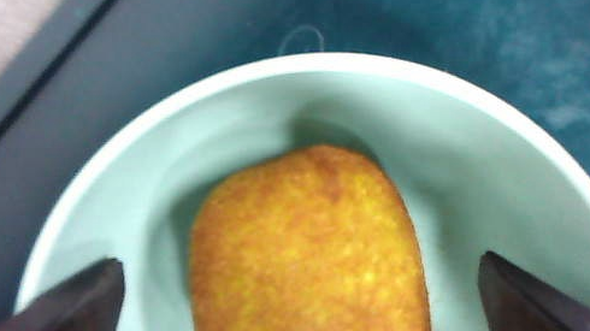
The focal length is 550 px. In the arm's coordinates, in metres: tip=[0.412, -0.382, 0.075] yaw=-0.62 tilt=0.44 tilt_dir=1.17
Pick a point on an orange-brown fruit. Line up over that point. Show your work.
Orange-brown fruit: pixel (312, 288)
Going straight down, the gripper lands at: (308, 270)
Error right in the image ~ 0.002 m
Error up in the image ~ -0.002 m
Image right, in the arm's axes = (cos(yaw), sin(yaw)) = (cos(-0.62), sin(-0.62)) = (0.814, -0.581)
Image up, in the arm's axes = (-sin(yaw), cos(yaw)) = (0.581, 0.814)
Move = error right * image right + error up * image up = 0.002 * (0.814, -0.581) + (-0.002) * (0.581, 0.814) = (0.000, -0.003) m
Goal = tip + move = (0.412, -0.382) + (0.000, -0.003) = (0.412, -0.385) m
Distance to move = sqrt(0.000**2 + (-0.003)**2) = 0.003 m
Lined up already (within 0.02 m)? 0.003 < 0.02, so yes
